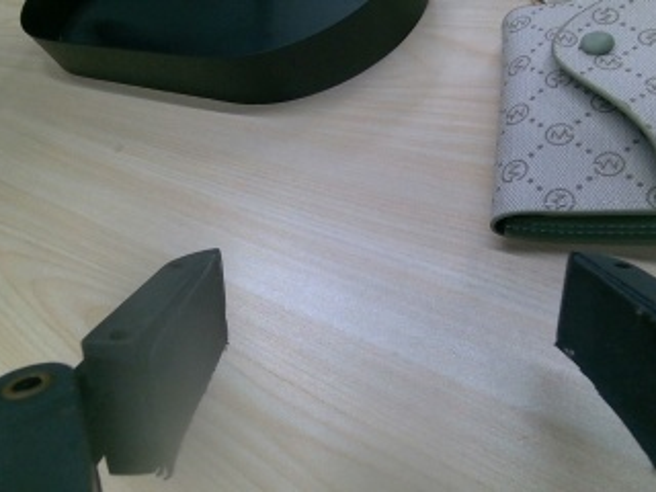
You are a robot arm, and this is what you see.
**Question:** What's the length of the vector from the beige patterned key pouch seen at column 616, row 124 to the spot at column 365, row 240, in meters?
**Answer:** Approximately 0.091 meters.

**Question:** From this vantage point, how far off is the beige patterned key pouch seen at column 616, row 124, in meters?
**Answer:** 0.134 meters or so.

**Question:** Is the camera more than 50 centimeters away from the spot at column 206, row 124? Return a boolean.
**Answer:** False

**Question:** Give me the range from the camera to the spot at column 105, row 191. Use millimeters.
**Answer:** 233 millimeters, roughly.

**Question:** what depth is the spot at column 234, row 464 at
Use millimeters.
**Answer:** Somewhere near 143 millimeters.

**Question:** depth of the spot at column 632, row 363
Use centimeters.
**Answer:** 7.4 centimeters or so.

